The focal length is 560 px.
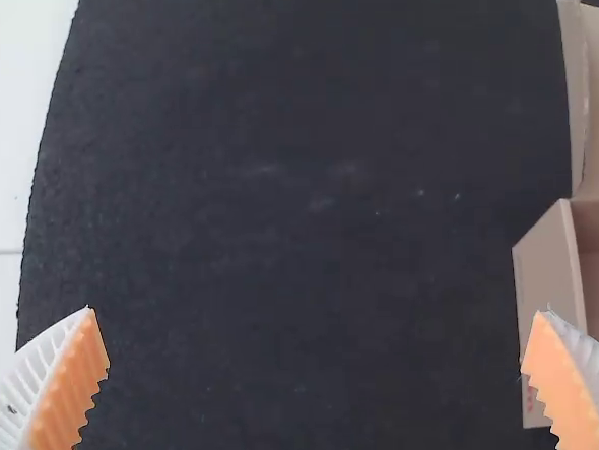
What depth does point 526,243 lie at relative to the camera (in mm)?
339

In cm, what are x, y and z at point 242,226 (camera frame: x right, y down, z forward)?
(-3.8, 0.1, 37.0)

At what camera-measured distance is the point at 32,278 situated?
0.35 metres

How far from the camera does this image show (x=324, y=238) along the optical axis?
0.37 meters

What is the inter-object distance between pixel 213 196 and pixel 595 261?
28.1 centimetres

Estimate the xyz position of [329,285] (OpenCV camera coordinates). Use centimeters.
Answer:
(1.9, 3.9, 35.6)

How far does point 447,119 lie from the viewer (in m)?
0.41

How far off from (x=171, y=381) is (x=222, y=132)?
0.585ft

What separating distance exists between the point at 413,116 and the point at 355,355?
7.13 inches

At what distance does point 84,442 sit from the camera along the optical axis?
1.031 ft

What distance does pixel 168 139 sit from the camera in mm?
394

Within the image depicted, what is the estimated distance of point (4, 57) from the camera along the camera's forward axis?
43.5cm

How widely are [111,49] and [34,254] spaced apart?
7.29 inches

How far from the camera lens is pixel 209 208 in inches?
14.74

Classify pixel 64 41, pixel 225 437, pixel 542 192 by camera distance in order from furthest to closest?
1. pixel 64 41
2. pixel 542 192
3. pixel 225 437

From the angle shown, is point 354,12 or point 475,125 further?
point 354,12

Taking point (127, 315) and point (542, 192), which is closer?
point (127, 315)
